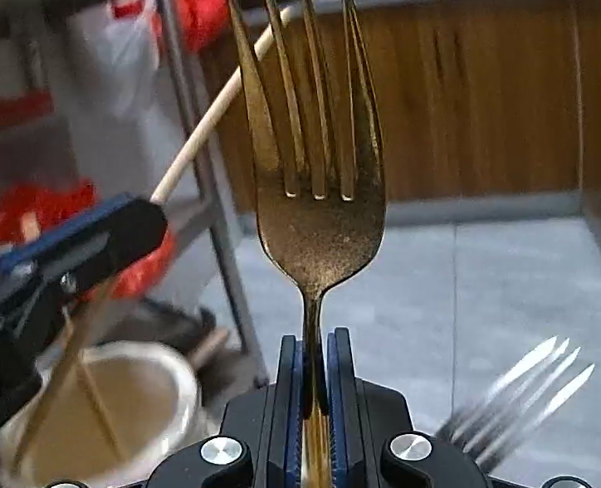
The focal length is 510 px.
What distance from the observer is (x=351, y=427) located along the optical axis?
3.45 inches

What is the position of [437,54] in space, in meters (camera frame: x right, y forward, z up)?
(0.403, 1.407, 0.561)

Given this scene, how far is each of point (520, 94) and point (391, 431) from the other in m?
1.528

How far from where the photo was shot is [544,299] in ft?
3.917

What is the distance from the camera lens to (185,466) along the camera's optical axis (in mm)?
76

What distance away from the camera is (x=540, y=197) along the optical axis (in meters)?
1.515

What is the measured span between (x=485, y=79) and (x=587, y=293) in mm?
691

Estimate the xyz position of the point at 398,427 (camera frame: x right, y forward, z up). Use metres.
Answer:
(0.018, 0.088, -0.034)

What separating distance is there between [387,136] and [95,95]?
909 millimetres

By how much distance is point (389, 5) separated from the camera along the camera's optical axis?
1.378 metres

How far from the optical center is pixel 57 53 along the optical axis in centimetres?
95.5

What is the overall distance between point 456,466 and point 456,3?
59.32 inches

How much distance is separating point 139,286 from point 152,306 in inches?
15.99

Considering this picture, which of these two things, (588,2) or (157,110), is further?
(157,110)

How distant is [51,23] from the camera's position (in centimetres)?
91.9

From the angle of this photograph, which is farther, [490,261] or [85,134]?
[490,261]

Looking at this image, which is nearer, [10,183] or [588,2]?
[10,183]

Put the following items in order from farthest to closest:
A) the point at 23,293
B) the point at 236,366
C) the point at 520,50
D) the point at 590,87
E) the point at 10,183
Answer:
the point at 520,50 > the point at 590,87 > the point at 236,366 > the point at 10,183 > the point at 23,293

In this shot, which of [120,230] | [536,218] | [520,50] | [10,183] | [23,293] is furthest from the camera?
[536,218]

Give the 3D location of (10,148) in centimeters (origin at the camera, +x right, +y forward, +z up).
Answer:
(-48.6, 74.7, 15.5)

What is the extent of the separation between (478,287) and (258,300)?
0.622m

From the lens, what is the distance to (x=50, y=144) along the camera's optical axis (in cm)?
79.5

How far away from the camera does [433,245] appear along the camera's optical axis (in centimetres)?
155.8
